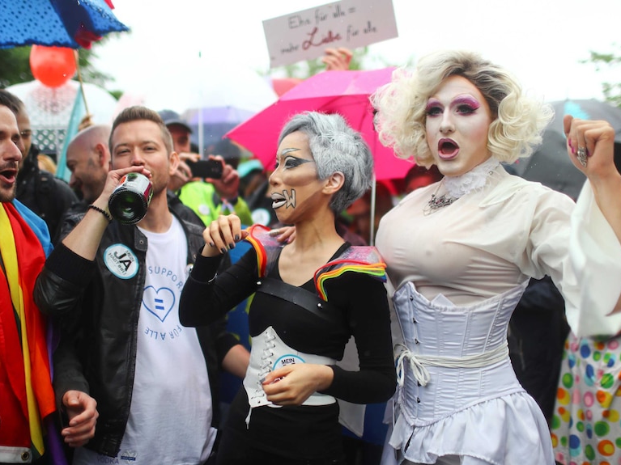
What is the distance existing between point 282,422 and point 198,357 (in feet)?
1.85

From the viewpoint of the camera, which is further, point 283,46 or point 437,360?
point 283,46

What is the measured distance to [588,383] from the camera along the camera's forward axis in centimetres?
316

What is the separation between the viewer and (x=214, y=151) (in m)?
4.88

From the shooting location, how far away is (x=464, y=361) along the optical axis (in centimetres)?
197

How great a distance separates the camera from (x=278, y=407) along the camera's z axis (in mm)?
1937

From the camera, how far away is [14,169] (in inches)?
86.2

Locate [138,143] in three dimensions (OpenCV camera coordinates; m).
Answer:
(-0.72, -0.37, 2.45)

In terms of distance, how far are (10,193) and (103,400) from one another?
83 cm

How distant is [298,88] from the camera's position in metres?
3.68

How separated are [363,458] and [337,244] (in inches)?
46.8

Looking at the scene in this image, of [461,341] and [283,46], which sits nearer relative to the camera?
[461,341]

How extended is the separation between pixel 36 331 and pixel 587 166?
190 centimetres

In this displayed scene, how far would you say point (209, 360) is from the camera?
237 cm

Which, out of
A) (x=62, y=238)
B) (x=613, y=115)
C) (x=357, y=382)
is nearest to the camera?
(x=357, y=382)

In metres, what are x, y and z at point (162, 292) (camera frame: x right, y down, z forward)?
(-0.58, 0.23, 2.32)

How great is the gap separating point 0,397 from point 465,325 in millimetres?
1579

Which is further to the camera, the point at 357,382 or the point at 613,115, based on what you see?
the point at 613,115

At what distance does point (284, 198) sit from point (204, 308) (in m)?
0.47

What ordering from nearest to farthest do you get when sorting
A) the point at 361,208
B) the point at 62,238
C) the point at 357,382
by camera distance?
the point at 357,382 < the point at 62,238 < the point at 361,208

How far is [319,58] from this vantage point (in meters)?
4.16

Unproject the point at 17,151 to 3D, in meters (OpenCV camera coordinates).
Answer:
(-1.09, -0.30, 2.20)

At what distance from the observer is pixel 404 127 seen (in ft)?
7.43
